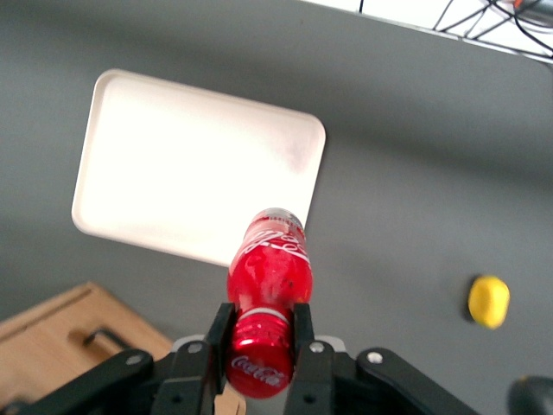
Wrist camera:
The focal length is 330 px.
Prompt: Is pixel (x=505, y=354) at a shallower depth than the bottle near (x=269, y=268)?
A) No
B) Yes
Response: A

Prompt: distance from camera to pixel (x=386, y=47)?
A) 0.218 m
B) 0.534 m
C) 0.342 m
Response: B

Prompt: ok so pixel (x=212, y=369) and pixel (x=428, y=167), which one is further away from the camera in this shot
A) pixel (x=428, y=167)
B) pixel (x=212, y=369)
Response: A

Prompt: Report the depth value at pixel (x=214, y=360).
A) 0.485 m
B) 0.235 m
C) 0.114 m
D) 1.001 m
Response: C

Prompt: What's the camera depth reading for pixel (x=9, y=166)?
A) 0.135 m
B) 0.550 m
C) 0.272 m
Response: B

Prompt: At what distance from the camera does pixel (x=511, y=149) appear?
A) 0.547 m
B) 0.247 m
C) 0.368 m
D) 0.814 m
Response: A

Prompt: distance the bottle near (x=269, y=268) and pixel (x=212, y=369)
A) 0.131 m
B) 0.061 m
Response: B

